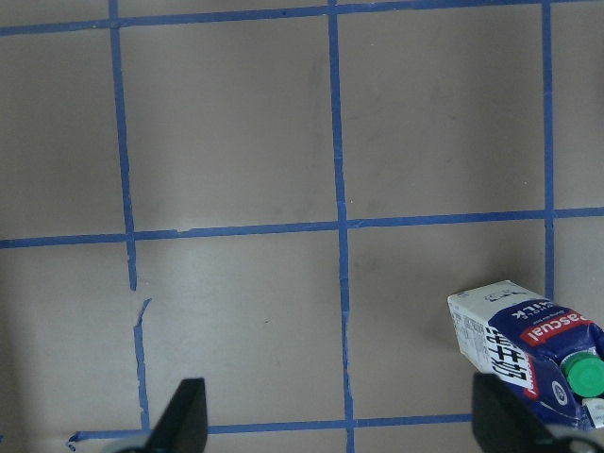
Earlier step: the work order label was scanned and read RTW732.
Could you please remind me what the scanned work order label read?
RTW732
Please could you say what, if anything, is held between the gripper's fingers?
Nothing
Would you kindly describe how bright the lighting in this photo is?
Fairly dim
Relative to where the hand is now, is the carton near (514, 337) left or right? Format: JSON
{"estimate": "right"}
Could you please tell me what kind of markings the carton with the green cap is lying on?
A grid of blue lines
